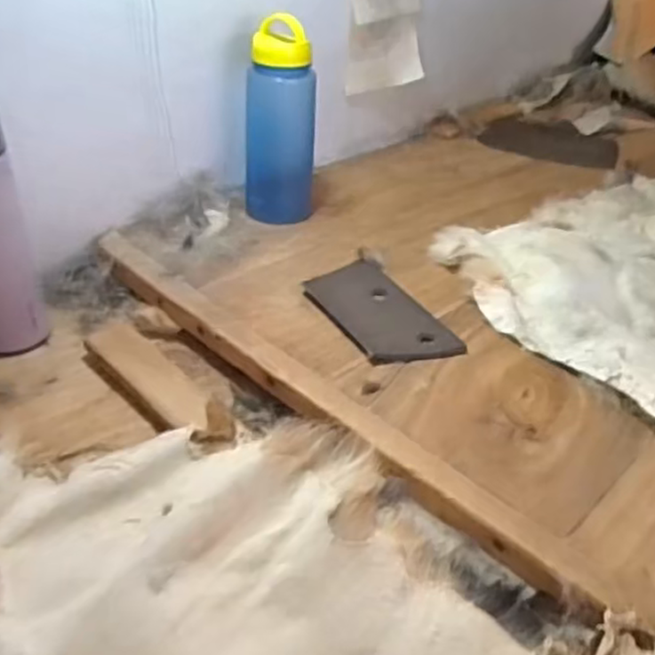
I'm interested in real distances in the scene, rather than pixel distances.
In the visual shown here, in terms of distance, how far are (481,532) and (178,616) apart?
0.206 metres

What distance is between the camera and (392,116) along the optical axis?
1.004m

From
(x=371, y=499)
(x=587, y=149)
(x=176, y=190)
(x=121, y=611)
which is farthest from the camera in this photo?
(x=587, y=149)

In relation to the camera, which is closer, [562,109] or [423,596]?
[423,596]

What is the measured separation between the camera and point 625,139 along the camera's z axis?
3.518 feet

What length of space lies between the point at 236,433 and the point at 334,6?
55.1 cm

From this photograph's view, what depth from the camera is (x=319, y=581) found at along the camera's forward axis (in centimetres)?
46.8

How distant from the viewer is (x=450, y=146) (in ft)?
3.395

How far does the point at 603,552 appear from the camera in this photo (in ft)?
1.539

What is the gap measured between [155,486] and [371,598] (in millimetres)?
184

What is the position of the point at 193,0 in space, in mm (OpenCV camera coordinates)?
(-135, -330, 706)

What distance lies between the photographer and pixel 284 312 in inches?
26.71

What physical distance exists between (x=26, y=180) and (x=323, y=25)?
0.392 metres

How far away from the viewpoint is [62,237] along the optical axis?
75.2 cm

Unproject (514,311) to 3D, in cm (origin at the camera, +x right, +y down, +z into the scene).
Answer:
(17.8, -1.5, 67.0)

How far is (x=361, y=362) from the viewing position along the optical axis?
62.4 centimetres

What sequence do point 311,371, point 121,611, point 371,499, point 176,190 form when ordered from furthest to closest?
point 176,190 > point 311,371 > point 371,499 > point 121,611

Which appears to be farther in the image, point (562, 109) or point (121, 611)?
point (562, 109)

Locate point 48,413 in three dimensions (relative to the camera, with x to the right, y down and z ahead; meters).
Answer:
(-0.234, 0.072, 0.605)

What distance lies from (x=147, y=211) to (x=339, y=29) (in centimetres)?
33.0

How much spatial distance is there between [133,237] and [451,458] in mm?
428

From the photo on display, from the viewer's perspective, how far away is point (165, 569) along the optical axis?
0.474m

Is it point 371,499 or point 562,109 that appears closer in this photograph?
point 371,499
